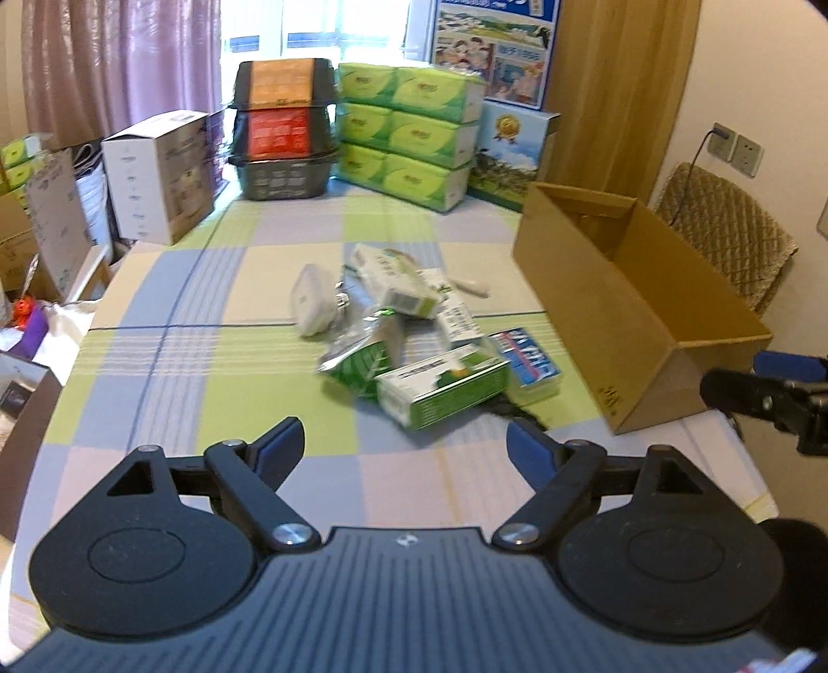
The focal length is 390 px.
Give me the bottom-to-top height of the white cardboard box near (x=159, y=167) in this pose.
188mm
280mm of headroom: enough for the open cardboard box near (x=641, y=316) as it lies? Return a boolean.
true
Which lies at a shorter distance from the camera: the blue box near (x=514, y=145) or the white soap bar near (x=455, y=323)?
the white soap bar
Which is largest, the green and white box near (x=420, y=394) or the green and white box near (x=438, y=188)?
the green and white box near (x=438, y=188)
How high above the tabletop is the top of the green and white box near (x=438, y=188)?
74mm
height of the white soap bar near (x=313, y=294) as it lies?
59mm
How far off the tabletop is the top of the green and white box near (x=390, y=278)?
60mm
